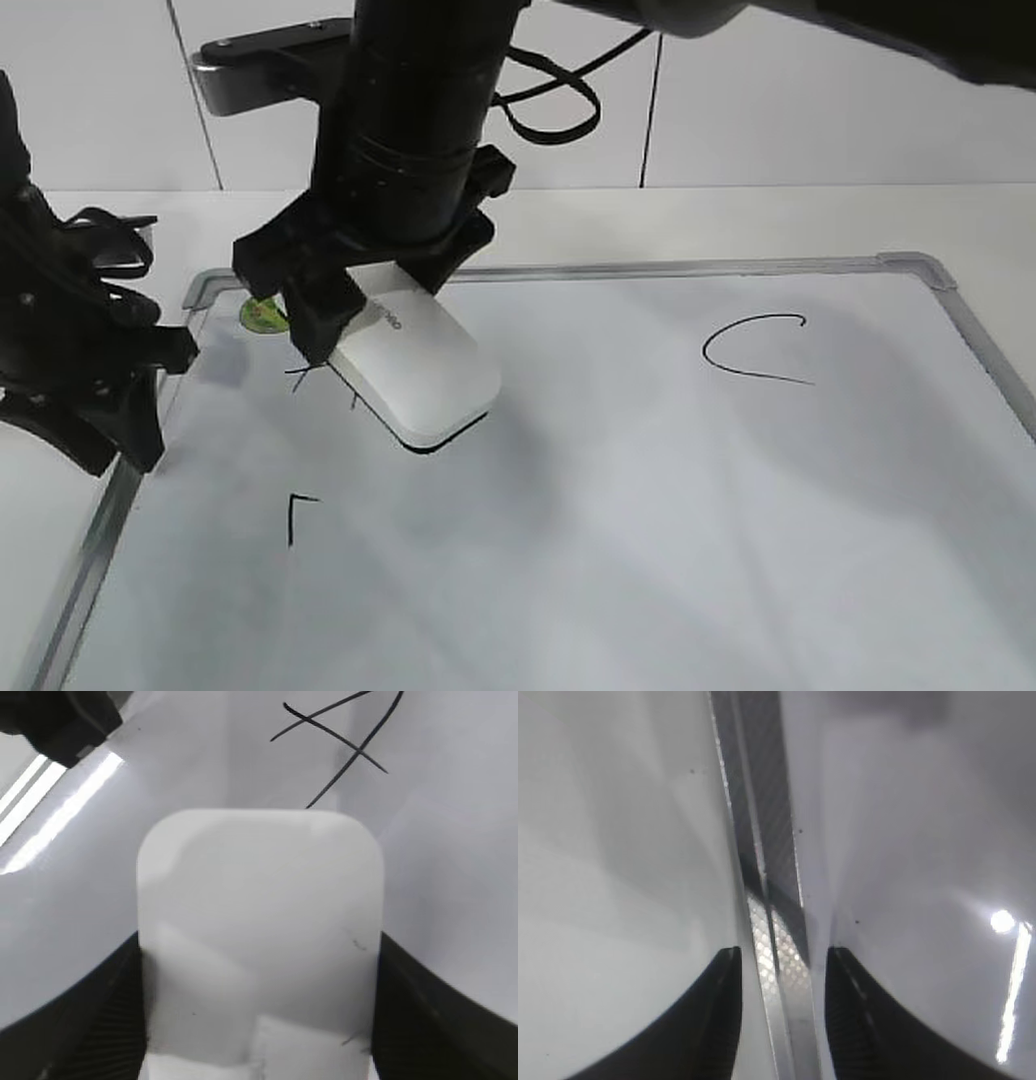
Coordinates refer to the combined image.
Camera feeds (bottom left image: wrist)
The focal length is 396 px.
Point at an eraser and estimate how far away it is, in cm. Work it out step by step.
Position in the image: (259, 917)
Edge pixels: (140, 944), (380, 944)
Apparent size = 380 - 140 = 240 px
Physical size: about 6.2 cm
Distance = focal length * physical size / apparent size = 396 * 6.2 / 240 = 10.2 cm
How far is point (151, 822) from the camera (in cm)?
25.3
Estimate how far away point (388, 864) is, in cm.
23.8
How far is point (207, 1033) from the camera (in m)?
0.104
